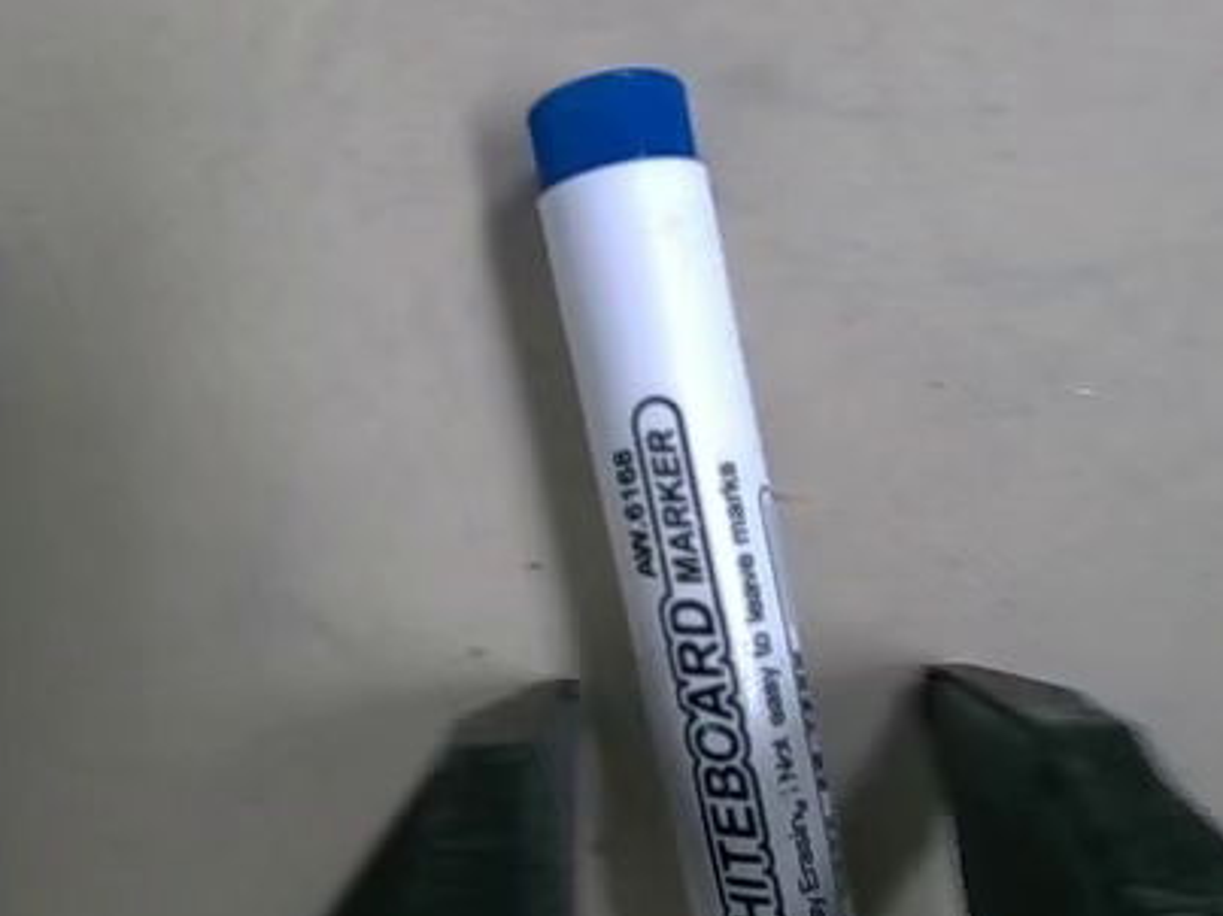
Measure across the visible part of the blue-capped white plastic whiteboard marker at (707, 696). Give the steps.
True size ≈ 1.4 cm
Opposite edges: (647, 710), (804, 676)
Size in pixels = √((804 - 647)² + (710 - 676)²) = 161 px
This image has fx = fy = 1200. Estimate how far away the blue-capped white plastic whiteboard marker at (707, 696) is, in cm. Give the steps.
Depth = focal length · true size / size in pixels = 1200 · 1.4 / 161 = 10.4 cm
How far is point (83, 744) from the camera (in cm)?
10.9
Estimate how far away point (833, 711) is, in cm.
10.9
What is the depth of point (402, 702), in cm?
10.9
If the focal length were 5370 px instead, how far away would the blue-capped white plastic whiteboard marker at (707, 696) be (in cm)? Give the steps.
Depth = focal length · true size / size in pixels = 5370 · 1.4 / 161 = 46.7 cm
